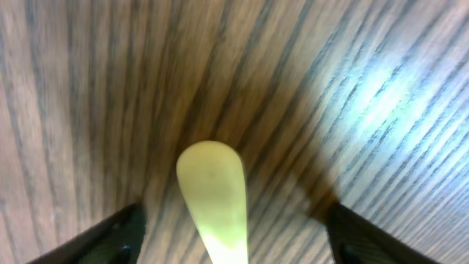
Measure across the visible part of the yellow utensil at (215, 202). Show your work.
Actual span ≈ 2.2 cm
Edges: (187, 205), (245, 200)
Span in pixels = √((245 − 187)² + (205 − 200)²) = 58 px
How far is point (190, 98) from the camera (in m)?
0.074
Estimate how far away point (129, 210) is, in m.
0.085
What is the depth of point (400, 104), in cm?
7.3
